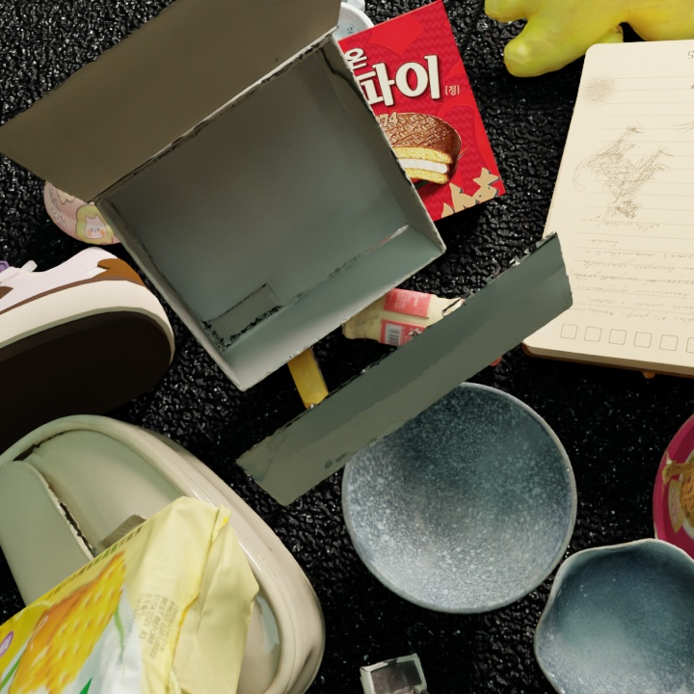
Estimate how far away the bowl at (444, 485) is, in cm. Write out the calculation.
Endpoints: (367, 569), (559, 440)
Real span ≈ 14.3 cm
Span in the image = √((559 - 367)² + (569 - 440)²) = 231 px
Focal length ≈ 880 px
Distance from the camera = focal length · real span / span in the image = 880 · 14.3 / 231 = 54.5 cm
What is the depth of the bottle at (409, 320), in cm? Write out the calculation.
Endpoints: (343, 334), (463, 300)
Real span ≈ 8.3 cm
Span in the image = √((463 - 343)² + (334 - 300)²) = 125 px
Distance from the camera = focal length · real span / span in the image = 880 · 8.3 / 125 = 58.4 cm
